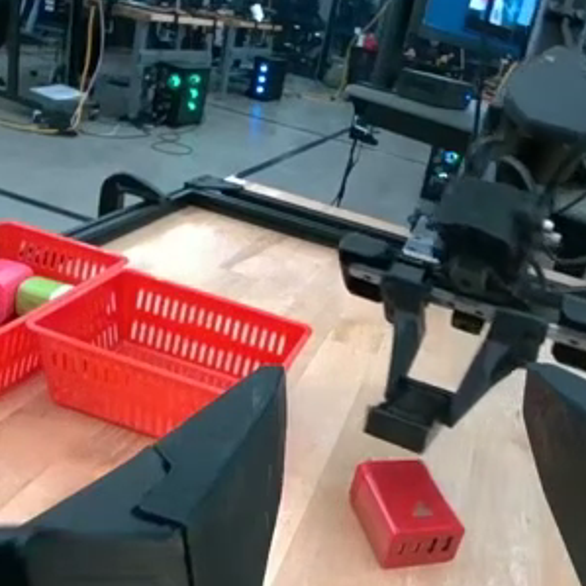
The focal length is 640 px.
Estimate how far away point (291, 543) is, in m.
0.34
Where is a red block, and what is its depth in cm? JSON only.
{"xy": [402, 508], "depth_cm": 34.5}
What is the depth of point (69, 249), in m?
0.49
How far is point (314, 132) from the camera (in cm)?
491.1
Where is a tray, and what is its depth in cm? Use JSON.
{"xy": [183, 340], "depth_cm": 47.0}
